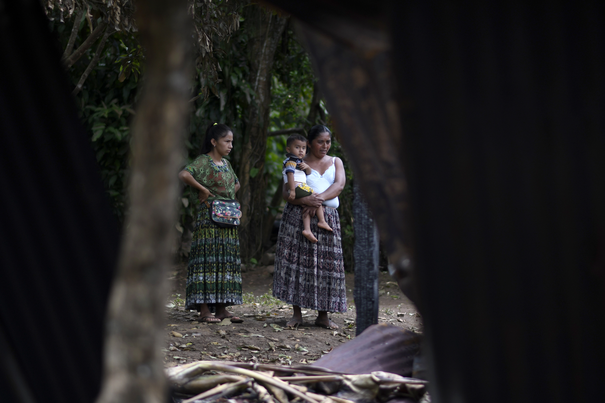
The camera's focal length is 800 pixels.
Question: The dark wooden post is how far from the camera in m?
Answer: 4.63 m.

